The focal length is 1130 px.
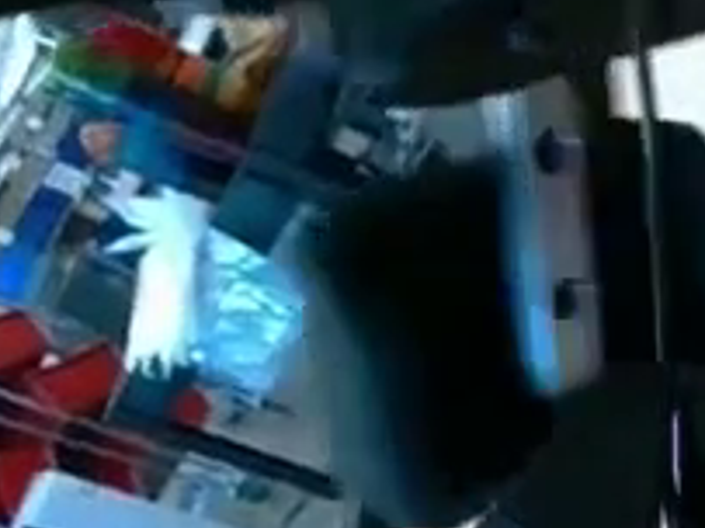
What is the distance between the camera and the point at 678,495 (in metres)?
0.087

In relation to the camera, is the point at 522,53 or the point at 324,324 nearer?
the point at 522,53

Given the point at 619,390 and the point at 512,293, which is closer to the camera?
the point at 619,390

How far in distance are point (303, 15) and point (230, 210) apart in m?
1.590

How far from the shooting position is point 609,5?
122mm

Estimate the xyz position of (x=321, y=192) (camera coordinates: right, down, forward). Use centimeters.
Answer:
(-4.0, -10.6, 169.0)

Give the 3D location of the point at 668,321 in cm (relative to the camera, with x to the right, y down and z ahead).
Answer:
(4.6, 0.8, 16.0)

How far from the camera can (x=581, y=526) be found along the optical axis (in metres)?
0.071

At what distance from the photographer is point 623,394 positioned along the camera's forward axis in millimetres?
96

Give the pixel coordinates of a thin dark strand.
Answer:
[644, 112]

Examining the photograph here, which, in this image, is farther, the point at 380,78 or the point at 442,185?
the point at 442,185

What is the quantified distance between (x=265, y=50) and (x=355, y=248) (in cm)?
164.0

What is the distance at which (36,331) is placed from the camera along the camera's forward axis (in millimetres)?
4390

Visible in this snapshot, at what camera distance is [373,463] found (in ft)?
0.489

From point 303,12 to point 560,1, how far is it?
0.031m

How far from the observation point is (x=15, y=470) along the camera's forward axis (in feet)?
13.641

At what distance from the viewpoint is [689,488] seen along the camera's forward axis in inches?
3.36

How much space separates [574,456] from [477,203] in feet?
0.236
